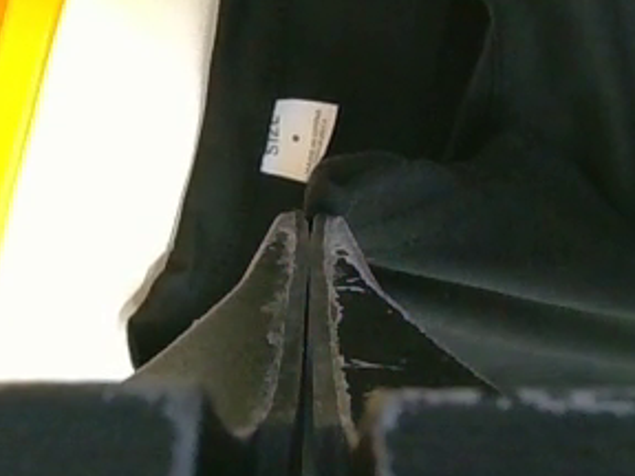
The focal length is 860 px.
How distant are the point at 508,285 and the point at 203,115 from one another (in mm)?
109

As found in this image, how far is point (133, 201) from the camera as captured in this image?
27.3 cm

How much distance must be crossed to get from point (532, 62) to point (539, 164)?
0.034 meters

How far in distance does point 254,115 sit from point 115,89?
0.141 feet

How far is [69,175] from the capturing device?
268mm

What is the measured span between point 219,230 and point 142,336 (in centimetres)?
4.4

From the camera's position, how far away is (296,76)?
0.260m

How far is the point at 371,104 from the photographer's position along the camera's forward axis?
0.266 meters

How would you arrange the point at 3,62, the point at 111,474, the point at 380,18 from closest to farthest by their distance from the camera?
the point at 111,474 → the point at 3,62 → the point at 380,18

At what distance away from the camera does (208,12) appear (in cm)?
25.3

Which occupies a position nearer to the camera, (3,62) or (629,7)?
(3,62)

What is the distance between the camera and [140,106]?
26.2 cm

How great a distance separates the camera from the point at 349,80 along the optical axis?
262 mm

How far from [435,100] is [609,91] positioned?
0.058m

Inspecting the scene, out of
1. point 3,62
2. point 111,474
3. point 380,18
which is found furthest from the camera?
point 380,18

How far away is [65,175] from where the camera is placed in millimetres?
268

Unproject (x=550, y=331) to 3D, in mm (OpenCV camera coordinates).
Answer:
(78, 31, 293)

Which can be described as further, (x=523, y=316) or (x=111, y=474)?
(x=523, y=316)

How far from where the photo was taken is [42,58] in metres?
0.193

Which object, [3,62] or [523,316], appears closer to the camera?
[3,62]

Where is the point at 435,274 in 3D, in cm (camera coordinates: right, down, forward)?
(3.6, 1.1, 26.9)

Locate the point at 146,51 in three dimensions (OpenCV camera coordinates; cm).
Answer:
(-5.2, -5.6, 25.5)

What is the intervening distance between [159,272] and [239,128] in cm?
5.5
